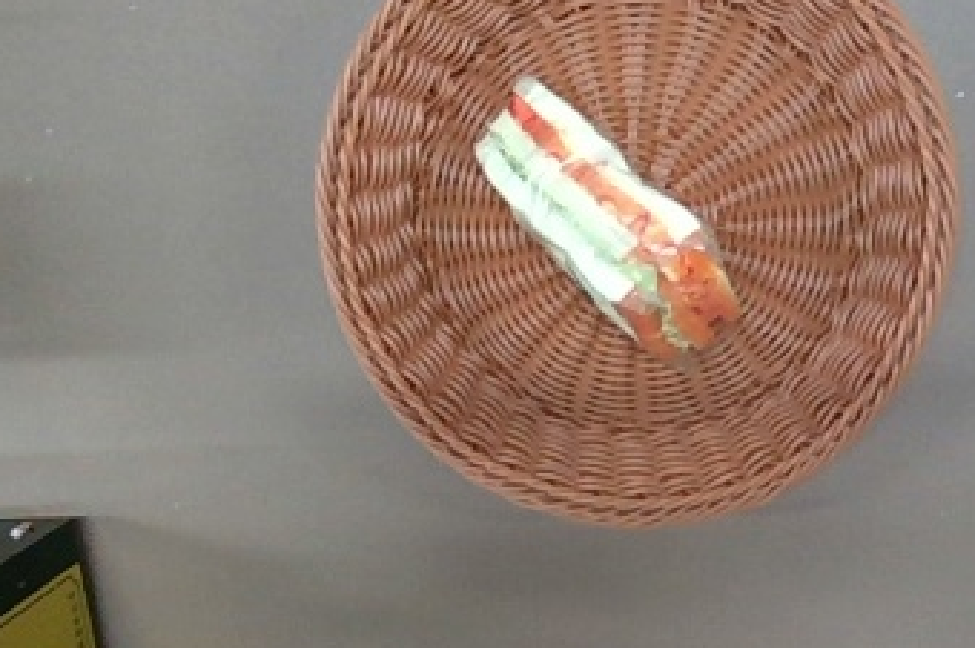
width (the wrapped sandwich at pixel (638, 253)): 4.7 centimetres
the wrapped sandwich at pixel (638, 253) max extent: 14.6 centimetres
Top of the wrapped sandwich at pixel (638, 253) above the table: 13.2 centimetres
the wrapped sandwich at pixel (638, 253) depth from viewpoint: 44.0 centimetres
